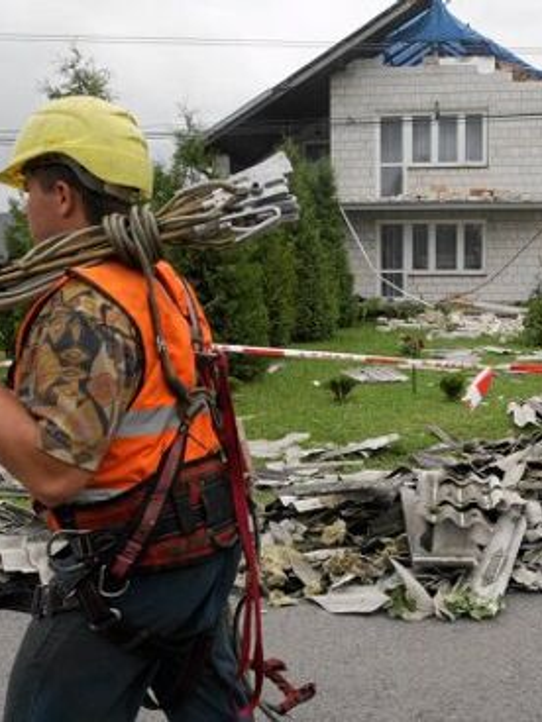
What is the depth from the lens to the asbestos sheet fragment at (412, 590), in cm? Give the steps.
Edges: (395, 559), (406, 619)
Physical size parallel to the image plane ≈ 33.7 cm
Apparent size = √((406 − 395)² + (619 − 559)²) = 61 px
Focal length ≈ 900 px
Depth = focal length × physical size / apparent size = 900 × 33.7 / 61 = 497.2 cm
